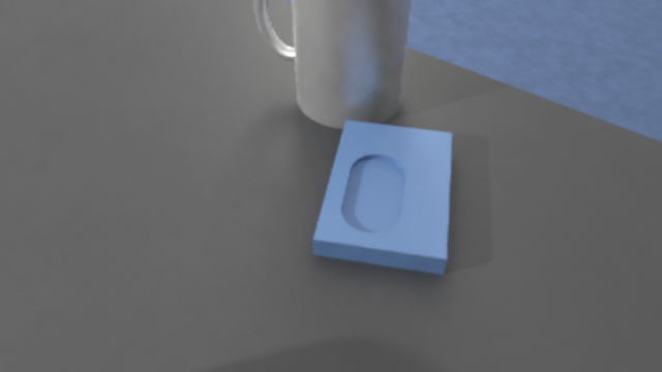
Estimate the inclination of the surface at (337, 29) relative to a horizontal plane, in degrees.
90
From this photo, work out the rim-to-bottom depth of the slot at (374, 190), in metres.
0.004
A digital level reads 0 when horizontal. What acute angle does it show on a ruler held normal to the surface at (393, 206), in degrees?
90
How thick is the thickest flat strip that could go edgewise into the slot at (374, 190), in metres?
0.034
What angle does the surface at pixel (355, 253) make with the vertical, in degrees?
0
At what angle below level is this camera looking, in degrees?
45
